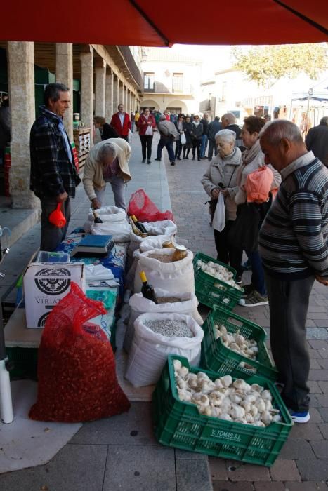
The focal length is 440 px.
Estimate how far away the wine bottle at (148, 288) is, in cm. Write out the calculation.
Opposite edges: (142, 271), (154, 303)
Actual size ≈ 26.3 cm
Size in the image = √((154 - 142)² + (303 - 271)²) = 34 px
Distance = focal length × actual size / size in the image = 440 × 26.3 / 34 = 340.4 cm
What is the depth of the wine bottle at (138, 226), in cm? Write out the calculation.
Opposite edges: (132, 215), (143, 237)
Actual size ≈ 26.5 cm
Size in the image = √((143 - 132)² + (237 - 215)²) = 25 px
Distance = focal length × actual size / size in the image = 440 × 26.5 / 25 = 466.4 cm
